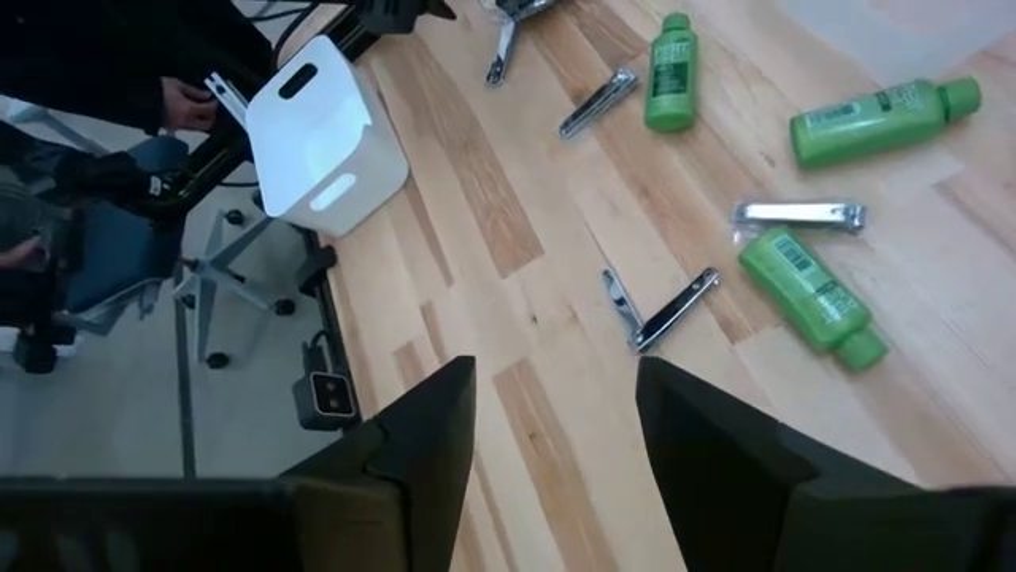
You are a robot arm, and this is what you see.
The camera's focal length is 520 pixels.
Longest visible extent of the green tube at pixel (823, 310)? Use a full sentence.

In the real world, the longest dimension of the green tube at pixel (823, 310) is about 4 inches.

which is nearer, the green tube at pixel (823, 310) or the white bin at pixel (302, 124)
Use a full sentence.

Comparing how far the green tube at pixel (823, 310) and the white bin at pixel (302, 124) are from the camera, the nearer is the green tube.

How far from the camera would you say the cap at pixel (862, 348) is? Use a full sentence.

The cap at pixel (862, 348) lies at roughly 12 inches from the camera.

